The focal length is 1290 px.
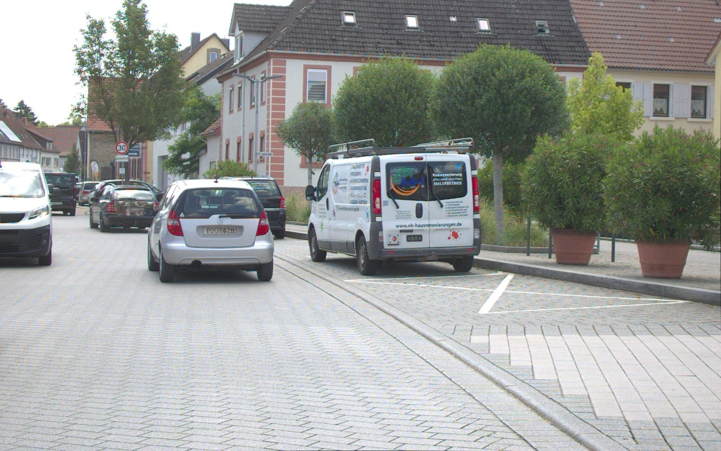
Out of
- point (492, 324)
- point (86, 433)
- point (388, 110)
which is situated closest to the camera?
point (86, 433)

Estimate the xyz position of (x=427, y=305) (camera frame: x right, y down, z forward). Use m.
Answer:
(0.90, 1.09, 16.61)

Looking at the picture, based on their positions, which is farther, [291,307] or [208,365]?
[291,307]

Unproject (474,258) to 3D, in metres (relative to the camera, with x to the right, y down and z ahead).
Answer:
(1.85, 0.58, 20.38)

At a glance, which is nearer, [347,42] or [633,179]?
[633,179]

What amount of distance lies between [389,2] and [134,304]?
44.4m

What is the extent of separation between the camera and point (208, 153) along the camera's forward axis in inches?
2928

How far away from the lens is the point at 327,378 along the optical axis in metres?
10.8

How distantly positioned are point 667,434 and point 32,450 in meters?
3.97

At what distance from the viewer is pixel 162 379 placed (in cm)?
1065

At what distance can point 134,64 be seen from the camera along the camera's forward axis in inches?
2223

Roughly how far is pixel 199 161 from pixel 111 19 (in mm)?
18548

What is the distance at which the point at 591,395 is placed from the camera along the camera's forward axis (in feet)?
31.1

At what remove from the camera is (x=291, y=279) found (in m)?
21.3

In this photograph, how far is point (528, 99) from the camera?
2650 centimetres

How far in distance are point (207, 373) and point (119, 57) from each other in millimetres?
49238

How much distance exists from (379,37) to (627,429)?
50.6 metres

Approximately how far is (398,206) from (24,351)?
28.9 feet

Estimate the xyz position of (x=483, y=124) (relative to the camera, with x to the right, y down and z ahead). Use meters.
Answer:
(2.62, -1.99, 26.83)

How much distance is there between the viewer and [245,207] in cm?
1941

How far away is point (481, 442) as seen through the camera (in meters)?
7.91

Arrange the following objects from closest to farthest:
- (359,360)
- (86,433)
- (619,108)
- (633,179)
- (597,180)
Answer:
(86,433) → (359,360) → (633,179) → (597,180) → (619,108)

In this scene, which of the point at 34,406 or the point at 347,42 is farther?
the point at 347,42
